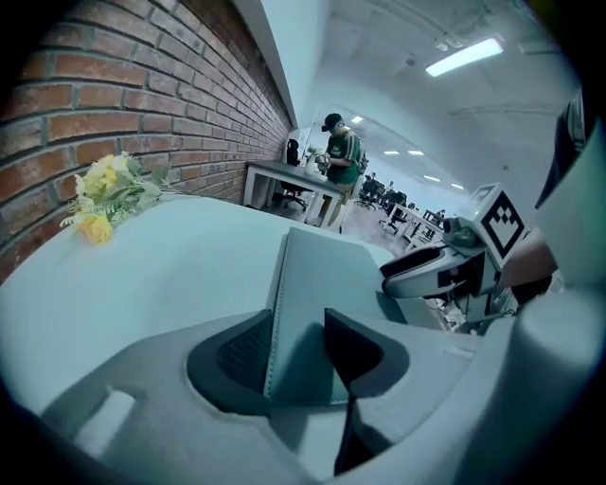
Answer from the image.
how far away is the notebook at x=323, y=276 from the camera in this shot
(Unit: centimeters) Approx. 14.2 cm.
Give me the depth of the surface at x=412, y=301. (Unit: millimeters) Approx. 143 mm.
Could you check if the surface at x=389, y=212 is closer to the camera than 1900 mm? No.
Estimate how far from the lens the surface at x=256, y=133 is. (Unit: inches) Approx. 38.0 in.
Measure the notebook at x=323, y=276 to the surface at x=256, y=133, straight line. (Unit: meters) Approx. 1.260 m.
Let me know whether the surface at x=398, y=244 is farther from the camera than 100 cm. Yes.
